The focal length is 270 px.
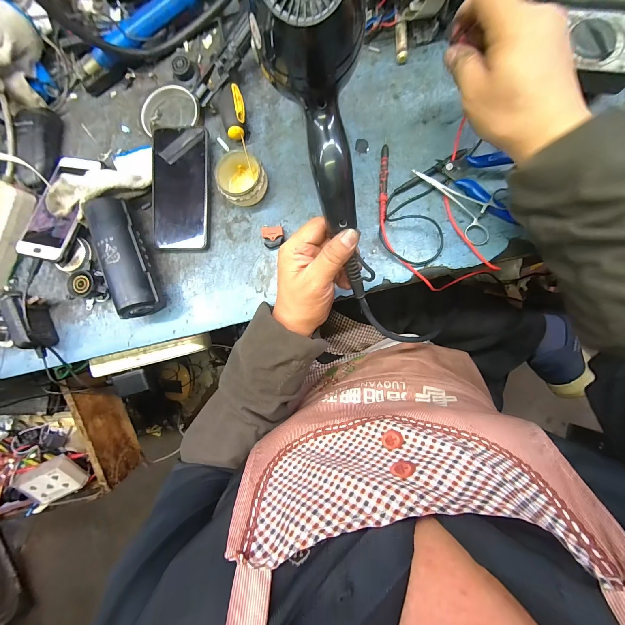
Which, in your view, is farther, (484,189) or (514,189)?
(484,189)

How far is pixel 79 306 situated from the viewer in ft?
1.267

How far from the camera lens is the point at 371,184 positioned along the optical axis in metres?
0.355

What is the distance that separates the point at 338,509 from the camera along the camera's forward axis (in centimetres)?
16.8

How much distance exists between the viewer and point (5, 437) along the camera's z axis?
520 mm

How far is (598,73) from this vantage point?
30.0cm

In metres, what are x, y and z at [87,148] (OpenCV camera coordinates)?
(-0.334, -0.245, 0.402)

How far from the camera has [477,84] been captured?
23.5cm

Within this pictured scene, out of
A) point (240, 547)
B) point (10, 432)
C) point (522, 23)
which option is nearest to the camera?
point (240, 547)

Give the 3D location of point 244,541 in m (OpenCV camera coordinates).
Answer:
(-0.044, 0.148, 0.175)

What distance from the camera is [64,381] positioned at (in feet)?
1.578

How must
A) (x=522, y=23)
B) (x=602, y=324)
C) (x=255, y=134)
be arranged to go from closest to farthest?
1. (x=522, y=23)
2. (x=602, y=324)
3. (x=255, y=134)

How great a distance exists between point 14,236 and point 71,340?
0.165 metres

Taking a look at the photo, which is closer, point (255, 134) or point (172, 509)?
point (172, 509)

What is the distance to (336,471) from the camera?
0.195m

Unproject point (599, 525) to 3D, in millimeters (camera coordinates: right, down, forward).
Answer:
(170, 126, 160)

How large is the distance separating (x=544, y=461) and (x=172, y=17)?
66.8cm

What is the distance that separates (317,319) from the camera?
0.297 metres

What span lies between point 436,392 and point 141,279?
1.265ft

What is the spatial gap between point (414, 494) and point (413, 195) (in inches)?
12.87

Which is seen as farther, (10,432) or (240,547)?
(10,432)

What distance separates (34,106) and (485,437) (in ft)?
2.281

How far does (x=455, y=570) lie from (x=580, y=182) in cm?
29.4
